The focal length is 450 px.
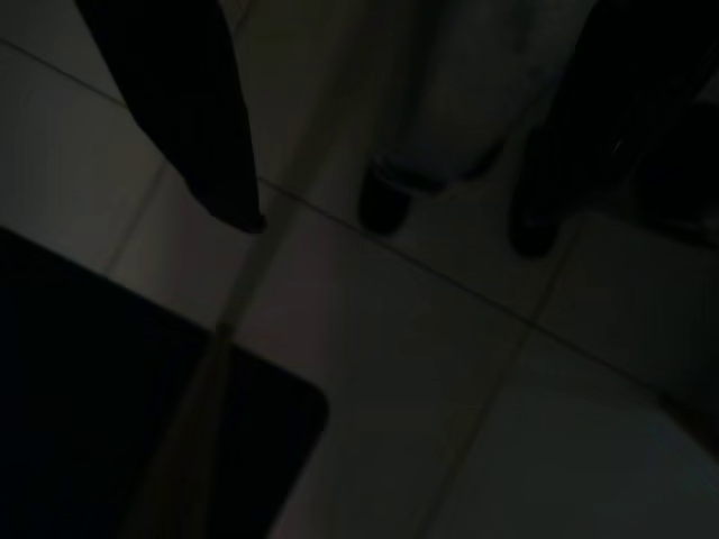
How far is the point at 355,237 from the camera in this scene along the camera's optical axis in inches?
26.04

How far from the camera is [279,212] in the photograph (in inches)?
26.01

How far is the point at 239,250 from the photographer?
0.662 metres

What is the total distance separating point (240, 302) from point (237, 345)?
63 mm

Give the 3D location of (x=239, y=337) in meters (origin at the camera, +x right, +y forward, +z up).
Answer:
(-0.178, 0.663, -0.085)

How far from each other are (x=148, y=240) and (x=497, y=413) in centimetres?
57.9

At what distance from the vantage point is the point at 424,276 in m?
0.663

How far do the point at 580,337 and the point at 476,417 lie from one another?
0.195 metres

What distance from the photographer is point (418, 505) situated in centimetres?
67.7

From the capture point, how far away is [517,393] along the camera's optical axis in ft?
2.201

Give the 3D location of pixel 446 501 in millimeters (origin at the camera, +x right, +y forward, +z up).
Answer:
(131, 678, -335)

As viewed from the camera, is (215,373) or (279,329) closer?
(215,373)

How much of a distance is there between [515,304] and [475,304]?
2.31 inches

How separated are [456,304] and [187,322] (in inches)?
15.72

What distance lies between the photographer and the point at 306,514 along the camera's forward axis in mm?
669

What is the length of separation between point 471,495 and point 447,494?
1.42 inches

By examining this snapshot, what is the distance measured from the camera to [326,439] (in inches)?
26.42

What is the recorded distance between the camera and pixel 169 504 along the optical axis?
286 millimetres

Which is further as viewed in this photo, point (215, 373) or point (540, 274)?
point (540, 274)

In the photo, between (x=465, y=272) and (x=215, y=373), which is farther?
(x=465, y=272)

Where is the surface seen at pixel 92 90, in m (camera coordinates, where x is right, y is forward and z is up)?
(-0.397, 0.660, 0.282)
